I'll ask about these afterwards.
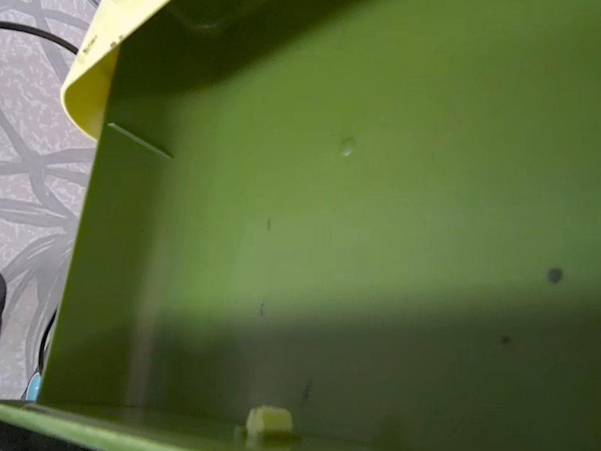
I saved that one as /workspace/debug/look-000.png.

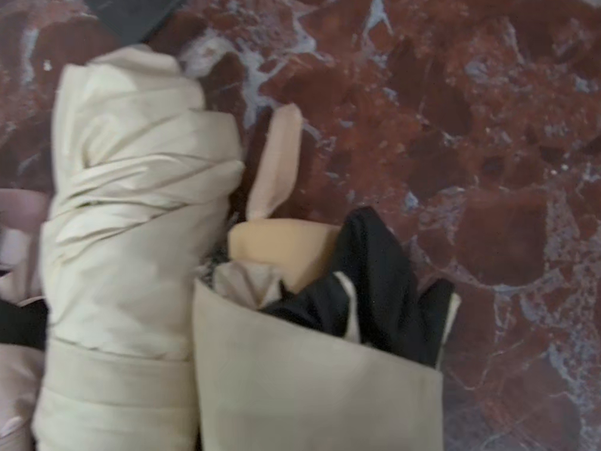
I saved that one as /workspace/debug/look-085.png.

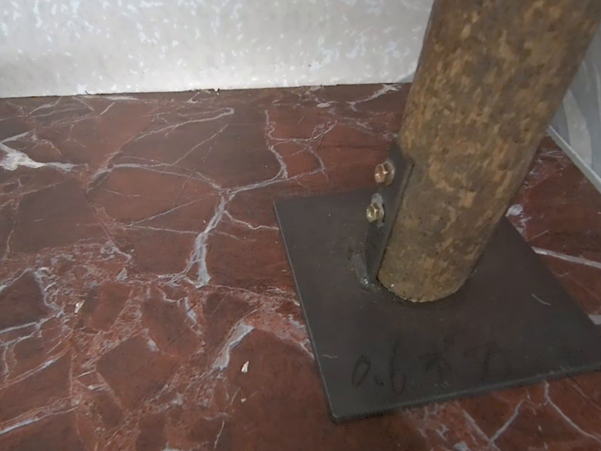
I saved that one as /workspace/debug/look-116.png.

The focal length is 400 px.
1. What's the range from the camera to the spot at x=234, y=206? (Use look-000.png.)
The spot at x=234, y=206 has a depth from the camera of 14.2 cm.
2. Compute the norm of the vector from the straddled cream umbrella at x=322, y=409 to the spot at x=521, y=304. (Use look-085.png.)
The distance of the straddled cream umbrella at x=322, y=409 from the spot at x=521, y=304 is about 9.4 cm.
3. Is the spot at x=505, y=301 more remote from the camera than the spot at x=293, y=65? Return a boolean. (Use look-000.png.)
false
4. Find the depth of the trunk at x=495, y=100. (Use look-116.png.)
The camera is separated from the trunk at x=495, y=100 by 14.7 cm.
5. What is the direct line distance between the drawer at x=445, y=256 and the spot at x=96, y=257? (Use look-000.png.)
The Euclidean distance from the drawer at x=445, y=256 to the spot at x=96, y=257 measures 12.5 cm.
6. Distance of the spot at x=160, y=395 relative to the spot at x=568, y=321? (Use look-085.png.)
The estimated distance from the spot at x=160, y=395 to the spot at x=568, y=321 is 14.5 cm.
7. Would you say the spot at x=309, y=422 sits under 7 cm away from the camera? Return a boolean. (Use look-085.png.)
false
